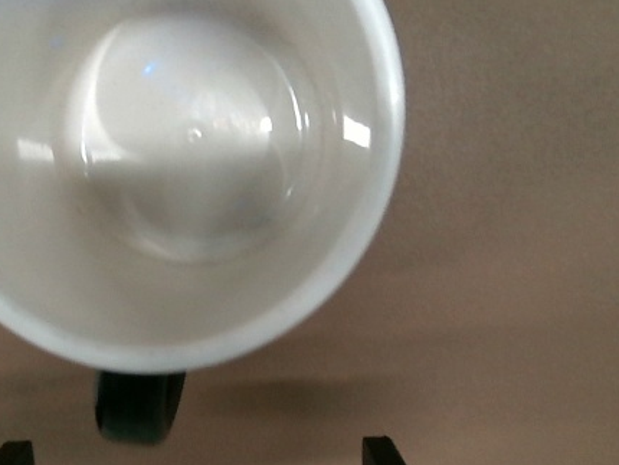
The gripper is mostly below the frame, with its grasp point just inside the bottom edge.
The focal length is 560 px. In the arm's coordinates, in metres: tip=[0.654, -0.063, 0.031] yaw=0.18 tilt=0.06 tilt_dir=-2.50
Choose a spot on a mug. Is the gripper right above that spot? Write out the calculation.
Mug: pixel (144, 89)
Going straight down, the gripper lands at: (212, 389)
Offset right in the picture ≈ -0.020 m
Offset up in the picture ≈ 0.106 m
Picture right, in the arm's axes = (cos(yaw), sin(yaw)) = (cos(0.18), sin(0.18)) = (0.984, 0.179)
Picture up, in the arm's axes = (-sin(yaw), cos(yaw)) = (-0.179, 0.984)
Move = offset right × picture right + offset up × picture up = -0.020 × (0.984, 0.179) + 0.106 × (-0.179, 0.984) = (-0.039, 0.101) m
New position = tip + move = (0.654, -0.063) + (-0.039, 0.101) = (0.615, 0.038) m
Length of the move = √((-0.039)² + 0.101²) = 0.108 m
Lined up (within 0.02 m)? 0.108 ≥ 0.02, so no
